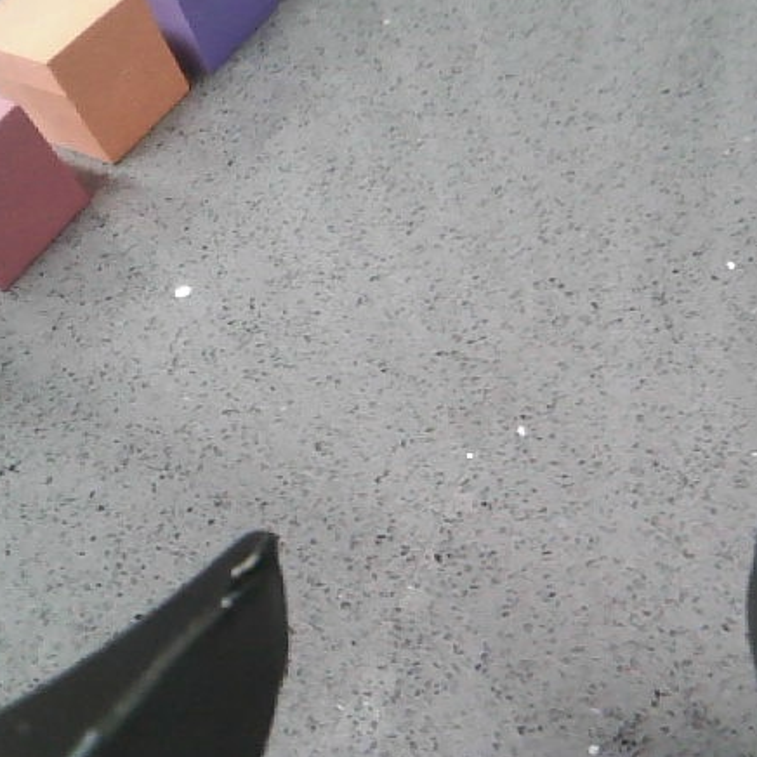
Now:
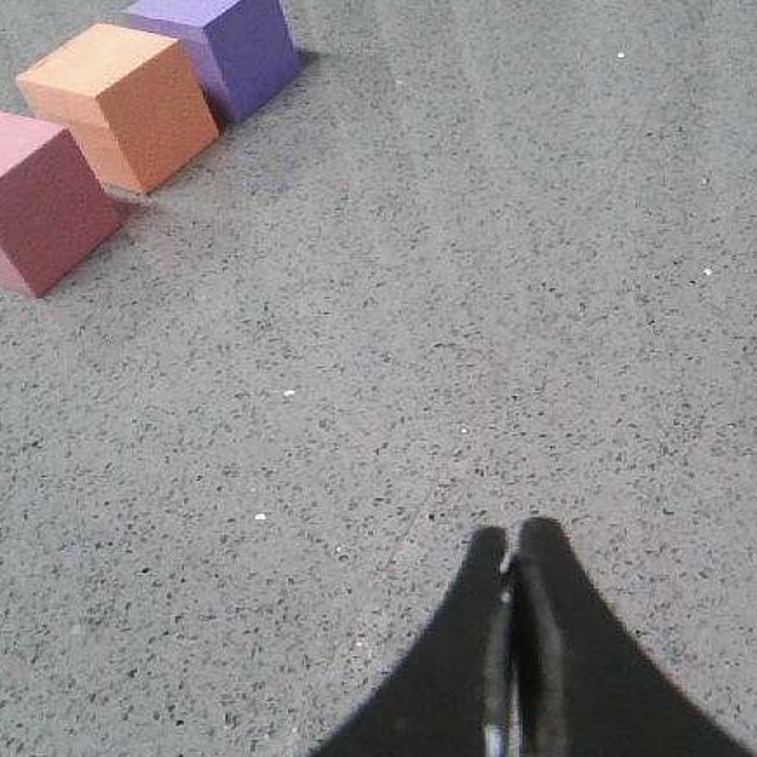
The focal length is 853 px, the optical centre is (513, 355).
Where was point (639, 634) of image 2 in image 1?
[659, 696]
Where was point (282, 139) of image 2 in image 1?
[259, 94]
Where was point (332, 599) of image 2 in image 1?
[336, 652]
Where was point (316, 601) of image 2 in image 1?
[319, 654]
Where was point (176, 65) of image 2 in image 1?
[135, 17]
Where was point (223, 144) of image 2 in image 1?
[194, 101]
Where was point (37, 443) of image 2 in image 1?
[14, 467]
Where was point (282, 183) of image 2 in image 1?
[261, 150]
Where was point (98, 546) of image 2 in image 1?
[86, 587]
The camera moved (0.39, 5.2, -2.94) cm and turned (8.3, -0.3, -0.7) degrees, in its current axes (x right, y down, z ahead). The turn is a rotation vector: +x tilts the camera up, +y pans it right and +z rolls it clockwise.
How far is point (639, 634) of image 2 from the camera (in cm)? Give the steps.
In image 1: (659, 696)
Lens distortion: small
Corrected for the turn = (659, 696) rotated by (-8.3, 0.3, 0.7) degrees = (669, 852)
Shift in y = 852 - 634 = 218 px
Pixels from centre = 852 - 355 = 497 px
Depth = (focal length × move down - pixels from centre × move ahead) / shift = (853 × 5.2 - 497 × (-2.94)) / 218 = (4435.6 - (-1461.18)) / 218 = 5896.78 / 218 = 27.0 cm
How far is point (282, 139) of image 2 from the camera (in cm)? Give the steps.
In image 1: (259, 94)
Lens distortion: small
Corrected for the turn = (259, 94) rotated by (-8.3, 0.3, 0.7) degrees = (274, 222)
Shift in y = 222 - 139 = 83 px
Pixels from centre = 222 - 355 = -133 px
Depth = (focal length × move down - pixels from centre × move ahead) / shift = (853 × 5.2 - (-133) × (-2.94)) / 83 = (4435.6 - 391.02) / 83 = 4044.58 / 83 = 48.7 cm
